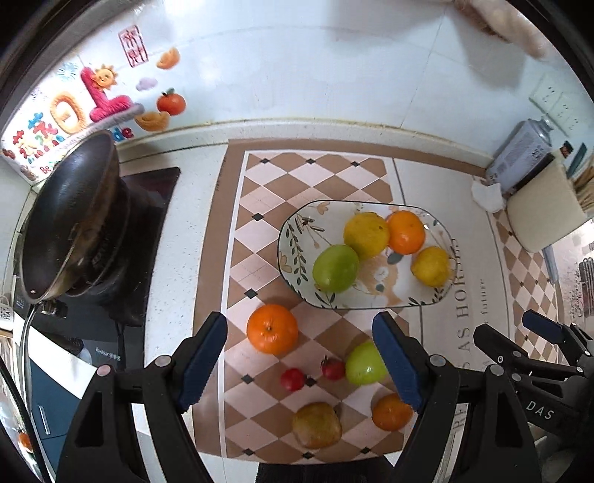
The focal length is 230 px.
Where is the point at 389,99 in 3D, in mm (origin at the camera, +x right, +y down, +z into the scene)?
(161, -272, 315)

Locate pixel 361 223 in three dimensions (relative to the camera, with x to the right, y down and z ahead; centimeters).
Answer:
(8.0, -3.6, 28.0)

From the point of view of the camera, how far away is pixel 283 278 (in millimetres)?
316

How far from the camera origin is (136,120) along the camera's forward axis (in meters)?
0.322

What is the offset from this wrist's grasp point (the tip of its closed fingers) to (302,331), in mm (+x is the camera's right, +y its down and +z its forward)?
(5, 70, 161)

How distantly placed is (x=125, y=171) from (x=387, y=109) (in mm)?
578

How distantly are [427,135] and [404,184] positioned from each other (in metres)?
0.142

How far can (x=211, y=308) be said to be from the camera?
29.8cm

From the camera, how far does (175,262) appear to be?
1.056 ft

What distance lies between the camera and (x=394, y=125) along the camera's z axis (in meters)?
0.375

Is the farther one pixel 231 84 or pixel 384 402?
pixel 231 84

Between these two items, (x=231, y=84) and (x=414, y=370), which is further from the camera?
(x=231, y=84)

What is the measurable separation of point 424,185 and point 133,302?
560 mm

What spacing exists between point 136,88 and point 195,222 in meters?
0.293

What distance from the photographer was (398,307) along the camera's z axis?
302 mm

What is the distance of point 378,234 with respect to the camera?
0.899 ft

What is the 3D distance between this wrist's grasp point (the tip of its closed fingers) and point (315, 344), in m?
0.179

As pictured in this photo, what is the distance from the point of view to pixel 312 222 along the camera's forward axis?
1.092 ft

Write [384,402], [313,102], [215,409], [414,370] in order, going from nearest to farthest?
[414,370]
[384,402]
[215,409]
[313,102]

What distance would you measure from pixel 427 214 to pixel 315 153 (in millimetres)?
228

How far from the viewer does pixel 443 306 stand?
301mm

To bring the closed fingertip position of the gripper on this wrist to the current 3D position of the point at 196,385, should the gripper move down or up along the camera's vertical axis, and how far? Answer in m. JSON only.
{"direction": "down", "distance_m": 0.019}

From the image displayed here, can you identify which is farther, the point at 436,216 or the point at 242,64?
the point at 436,216

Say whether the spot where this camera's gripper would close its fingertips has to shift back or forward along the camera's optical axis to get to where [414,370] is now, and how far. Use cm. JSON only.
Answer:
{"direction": "back", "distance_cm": 6.1}

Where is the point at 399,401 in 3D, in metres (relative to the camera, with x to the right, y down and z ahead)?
(0.125, 0.184, 0.218)

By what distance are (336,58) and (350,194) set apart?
9.17 inches

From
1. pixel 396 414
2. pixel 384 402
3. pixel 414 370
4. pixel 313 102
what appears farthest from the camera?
pixel 313 102
